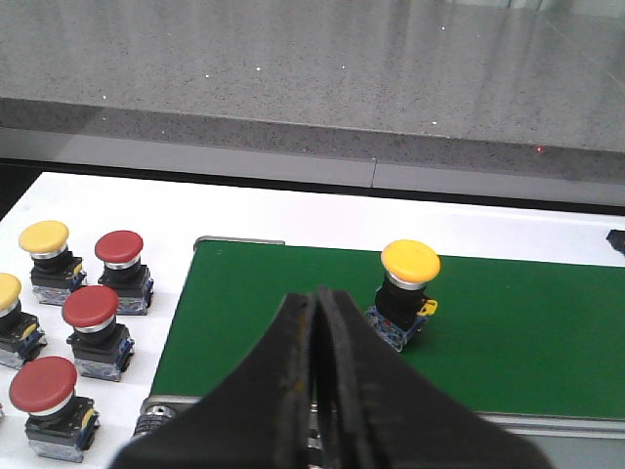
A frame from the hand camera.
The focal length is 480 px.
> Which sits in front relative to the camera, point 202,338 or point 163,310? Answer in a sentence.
I'd say point 202,338.
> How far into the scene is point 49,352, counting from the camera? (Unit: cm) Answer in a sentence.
I'd estimate 40.1 cm.
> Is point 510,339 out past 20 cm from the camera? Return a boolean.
True
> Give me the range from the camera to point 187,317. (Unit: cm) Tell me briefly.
35.5 cm or so.
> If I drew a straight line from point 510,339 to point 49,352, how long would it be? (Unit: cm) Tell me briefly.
Straight line: 36.9 cm.
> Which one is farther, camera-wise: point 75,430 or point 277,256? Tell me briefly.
point 277,256
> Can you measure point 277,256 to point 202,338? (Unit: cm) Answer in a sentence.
The distance is about 10.1 cm.
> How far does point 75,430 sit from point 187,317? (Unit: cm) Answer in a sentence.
It's about 10.0 cm.
